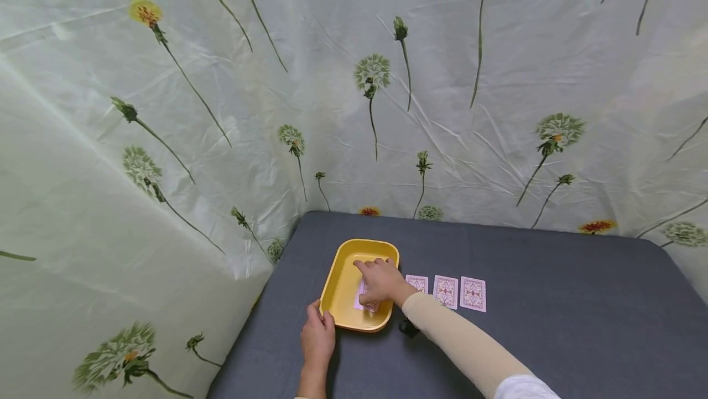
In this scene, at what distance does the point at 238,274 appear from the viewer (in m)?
0.556

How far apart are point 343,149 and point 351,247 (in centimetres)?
29.1

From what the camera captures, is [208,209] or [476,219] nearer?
[208,209]

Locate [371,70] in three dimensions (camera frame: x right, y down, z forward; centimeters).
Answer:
(2.9, -29.4, 53.2)

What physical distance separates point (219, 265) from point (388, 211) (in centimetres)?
50.6

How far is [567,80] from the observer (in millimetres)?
466

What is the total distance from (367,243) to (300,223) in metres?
0.307

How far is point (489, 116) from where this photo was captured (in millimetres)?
546

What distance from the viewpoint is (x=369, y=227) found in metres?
0.835

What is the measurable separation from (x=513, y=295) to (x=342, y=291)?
40.8 centimetres

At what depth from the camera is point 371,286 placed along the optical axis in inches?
21.06

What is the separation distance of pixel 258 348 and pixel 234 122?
22.50 inches

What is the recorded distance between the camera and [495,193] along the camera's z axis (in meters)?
0.690

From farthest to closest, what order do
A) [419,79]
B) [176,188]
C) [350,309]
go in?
1. [350,309]
2. [419,79]
3. [176,188]

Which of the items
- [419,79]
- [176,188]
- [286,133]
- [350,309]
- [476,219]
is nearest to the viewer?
[176,188]

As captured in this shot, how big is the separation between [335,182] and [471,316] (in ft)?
1.717

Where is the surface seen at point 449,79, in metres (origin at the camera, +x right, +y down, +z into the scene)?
(0.181, -0.265, 0.514)

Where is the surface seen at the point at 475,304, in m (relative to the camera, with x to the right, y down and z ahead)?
(0.274, 0.272, 0.605)

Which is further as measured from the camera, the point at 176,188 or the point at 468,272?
the point at 468,272

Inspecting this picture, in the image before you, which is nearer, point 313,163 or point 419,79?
point 419,79

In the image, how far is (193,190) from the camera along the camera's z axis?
0.496 meters

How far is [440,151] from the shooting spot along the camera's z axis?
633 mm

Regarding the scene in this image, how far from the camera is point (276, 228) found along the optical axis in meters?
0.783
